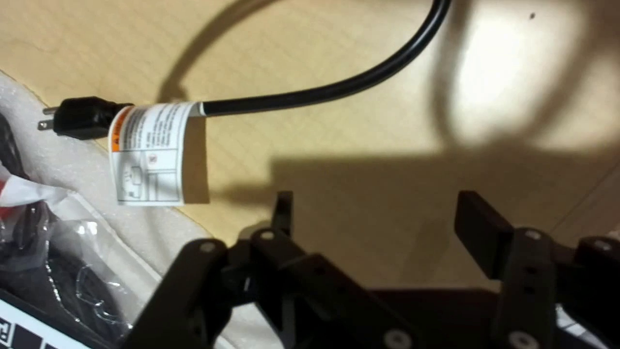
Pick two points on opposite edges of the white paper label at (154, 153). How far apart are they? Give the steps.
Physical size ≈ 5.6 cm
Edges: (154, 105), (154, 205)
Size in pixels = 205 − 105 = 100 px
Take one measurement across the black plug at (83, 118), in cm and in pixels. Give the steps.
Physical size ≈ 2.6 cm
Edges: (80, 139), (88, 97)
Size in pixels = √((88 − 80)² + (139 − 97)²) = 43 px
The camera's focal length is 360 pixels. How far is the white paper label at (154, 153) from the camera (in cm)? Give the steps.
Depth = focal length × physical size / size in pixels = 360 × 5.6 / 100 = 20.2 cm
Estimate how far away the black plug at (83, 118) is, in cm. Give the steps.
Depth = focal length × physical size / size in pixels = 360 × 2.6 / 43 = 21.8 cm
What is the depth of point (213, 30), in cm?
20.1
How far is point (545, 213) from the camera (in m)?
0.164
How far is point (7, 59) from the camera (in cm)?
24.8
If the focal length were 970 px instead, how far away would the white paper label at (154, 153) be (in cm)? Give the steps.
Depth = focal length × physical size / size in pixels = 970 × 5.6 / 100 = 54.3 cm
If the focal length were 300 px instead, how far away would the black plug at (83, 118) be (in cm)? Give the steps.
Depth = focal length × physical size / size in pixels = 300 × 2.6 / 43 = 18.1 cm
